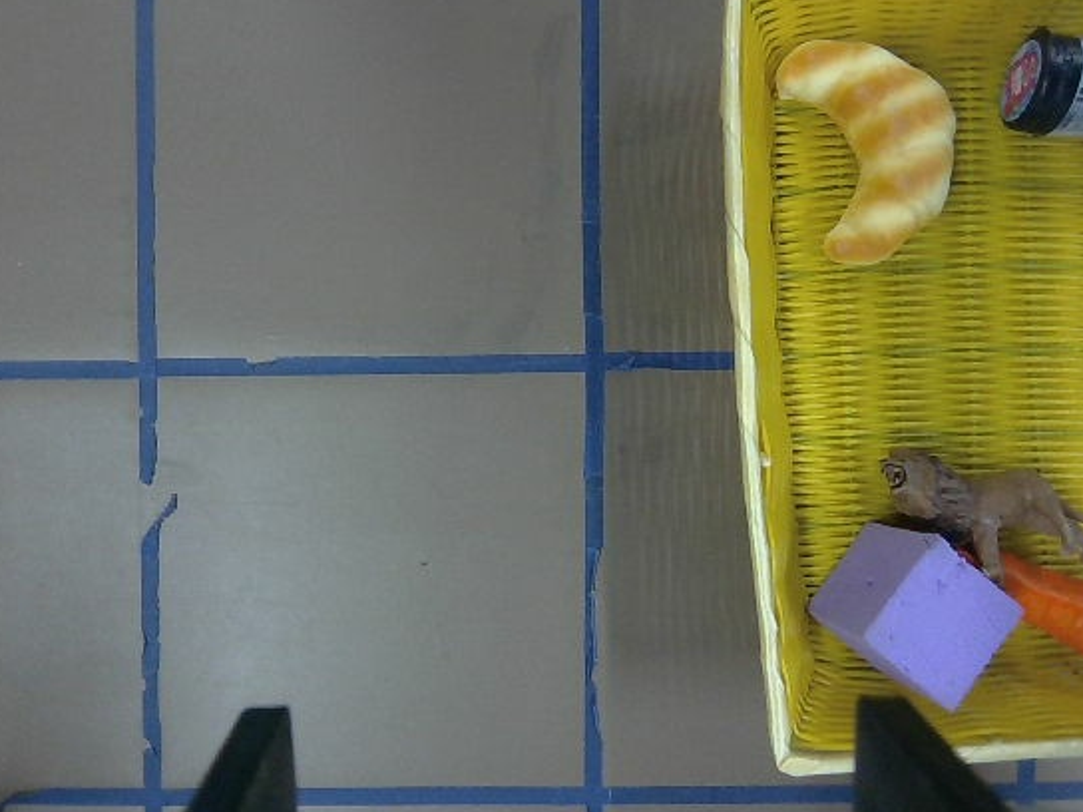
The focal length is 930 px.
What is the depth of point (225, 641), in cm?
50.4
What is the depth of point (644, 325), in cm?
49.5
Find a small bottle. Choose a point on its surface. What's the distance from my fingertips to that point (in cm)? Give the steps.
Where the fingertips would meet: pixel (568, 723), depth ≈ 16.0 cm
Small bottle: pixel (1068, 84), depth ≈ 43.8 cm
Forward = object depth − fingertip depth = 43.8 − 16.0 = 27.8 cm
Right of the fingertips ≈ 26.0 cm
Down from the fingertips ≈ -20.4 cm
Total distance = √(forward² + right² + down²) = √(27.8² + 26.0² + (-20.4)²) = 43.2 cm
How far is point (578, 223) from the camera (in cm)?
49.5
